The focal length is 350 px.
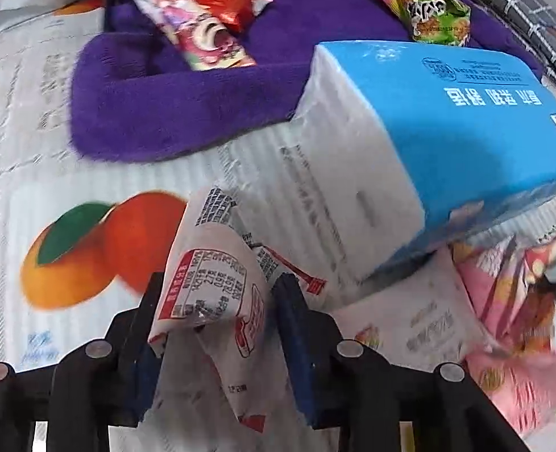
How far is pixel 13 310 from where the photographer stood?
11.0 centimetres

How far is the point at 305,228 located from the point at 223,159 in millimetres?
51

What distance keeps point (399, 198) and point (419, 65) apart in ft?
0.204

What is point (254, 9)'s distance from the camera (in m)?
0.217

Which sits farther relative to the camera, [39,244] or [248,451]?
[39,244]

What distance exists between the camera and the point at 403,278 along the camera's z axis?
14.7cm

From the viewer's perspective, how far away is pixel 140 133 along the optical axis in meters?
0.140

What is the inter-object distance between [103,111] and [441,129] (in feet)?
0.447

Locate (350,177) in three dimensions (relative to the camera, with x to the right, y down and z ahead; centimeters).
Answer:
(2.8, -1.8, 13.3)

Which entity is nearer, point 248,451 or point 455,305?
point 248,451

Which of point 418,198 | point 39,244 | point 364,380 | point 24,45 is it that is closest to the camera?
point 364,380

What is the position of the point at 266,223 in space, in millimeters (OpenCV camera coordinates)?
(-5, -1, 150)

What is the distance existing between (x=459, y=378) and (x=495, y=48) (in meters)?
0.299

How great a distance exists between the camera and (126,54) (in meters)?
0.147

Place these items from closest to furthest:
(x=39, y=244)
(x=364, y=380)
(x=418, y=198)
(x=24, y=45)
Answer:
(x=364, y=380) → (x=418, y=198) → (x=39, y=244) → (x=24, y=45)

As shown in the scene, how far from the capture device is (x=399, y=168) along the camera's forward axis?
10.3 cm

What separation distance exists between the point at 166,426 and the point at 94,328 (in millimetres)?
46

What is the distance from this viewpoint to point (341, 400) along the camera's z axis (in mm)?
71

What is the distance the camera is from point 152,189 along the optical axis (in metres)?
0.148

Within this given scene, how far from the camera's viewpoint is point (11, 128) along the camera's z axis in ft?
0.494

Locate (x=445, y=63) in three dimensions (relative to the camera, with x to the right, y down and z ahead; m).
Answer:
(0.077, -0.068, 0.129)

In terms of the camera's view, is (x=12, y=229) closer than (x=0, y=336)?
No

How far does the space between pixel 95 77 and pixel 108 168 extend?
44 mm
